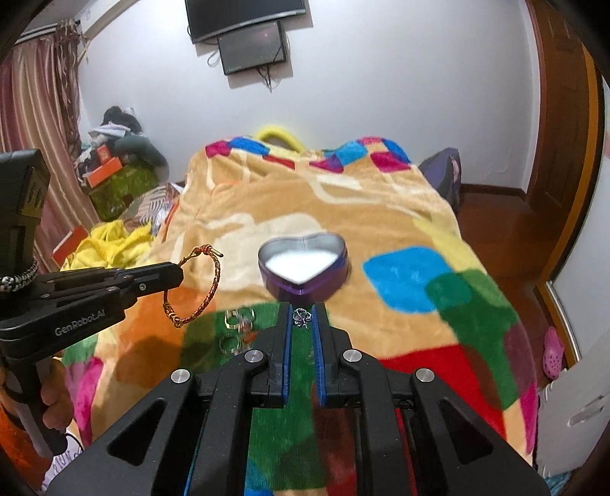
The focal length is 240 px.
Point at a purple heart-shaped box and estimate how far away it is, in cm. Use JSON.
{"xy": [305, 279], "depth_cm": 21.4}
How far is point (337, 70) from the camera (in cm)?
108.5
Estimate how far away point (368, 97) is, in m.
1.171
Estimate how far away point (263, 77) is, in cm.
115.7
